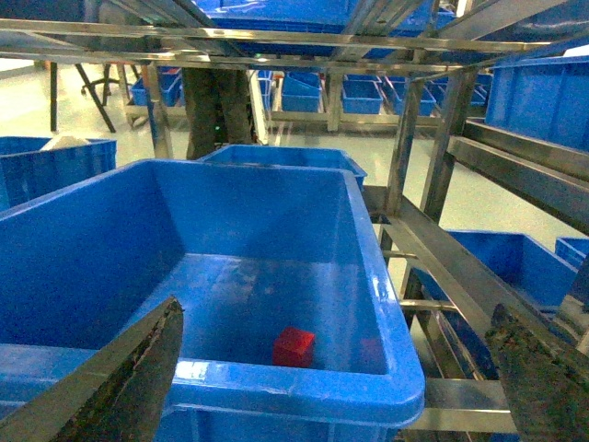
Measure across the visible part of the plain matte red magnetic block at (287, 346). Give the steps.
Physical span ≈ 4.1 cm
Edges: (274, 345), (313, 349)
Apparent span = √((313 − 274)² + (349 − 345)²) = 39 px
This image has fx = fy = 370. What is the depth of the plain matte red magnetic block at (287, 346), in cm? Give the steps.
Distance from the camera = focal length × physical span / apparent span = 370 × 4.1 / 39 = 38.9 cm
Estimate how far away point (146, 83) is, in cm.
90.6
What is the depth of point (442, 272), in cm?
69.5
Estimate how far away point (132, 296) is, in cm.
52.6
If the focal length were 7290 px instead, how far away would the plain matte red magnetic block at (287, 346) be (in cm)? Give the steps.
Distance from the camera = focal length × physical span / apparent span = 7290 × 4.1 / 39 = 766.4 cm
